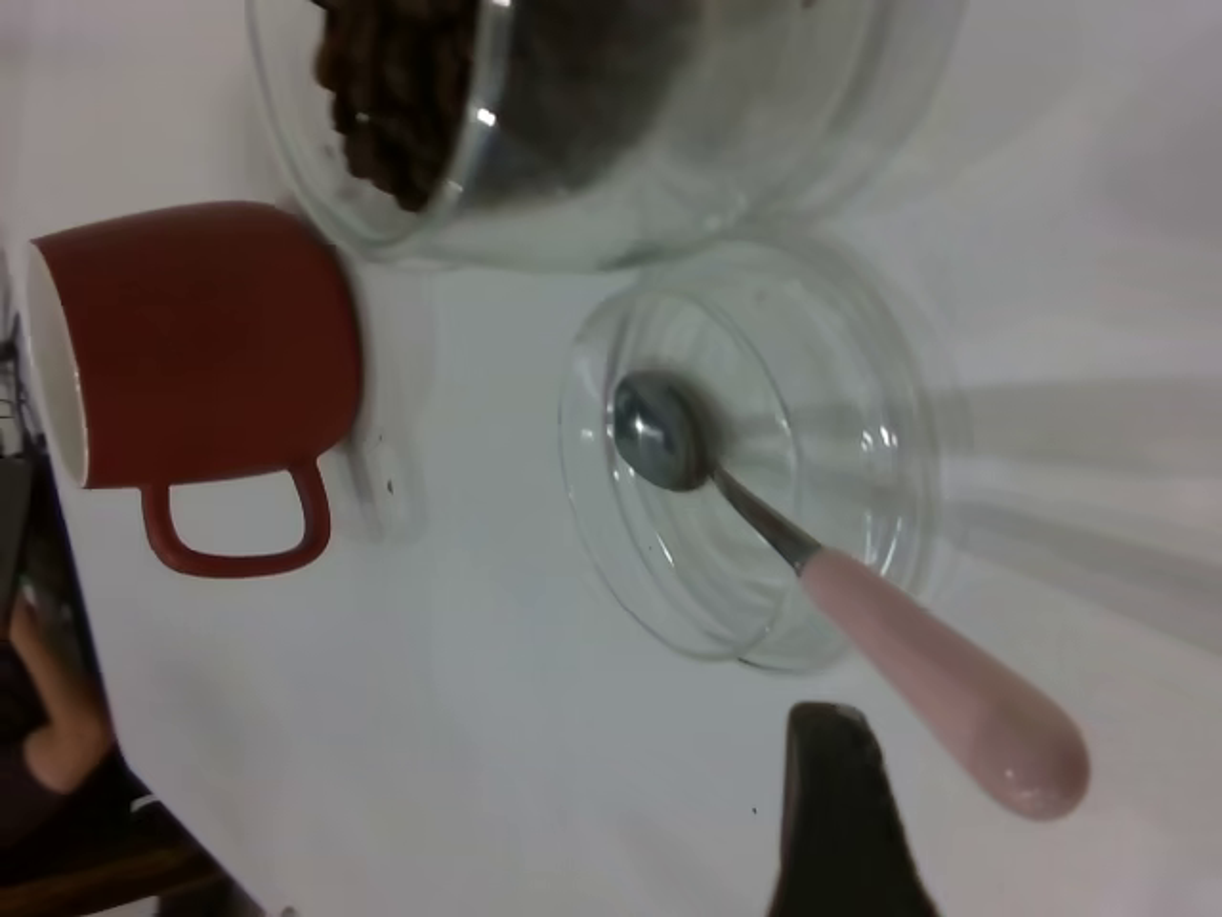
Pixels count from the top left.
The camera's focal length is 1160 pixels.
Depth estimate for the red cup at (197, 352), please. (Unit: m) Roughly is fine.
Somewhere near 0.35 m.
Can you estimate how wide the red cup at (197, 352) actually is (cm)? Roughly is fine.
About 11 cm.
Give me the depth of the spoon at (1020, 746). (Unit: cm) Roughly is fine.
Estimated at 13 cm.
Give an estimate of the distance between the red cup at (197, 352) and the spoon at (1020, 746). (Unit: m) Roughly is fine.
Roughly 0.28 m.
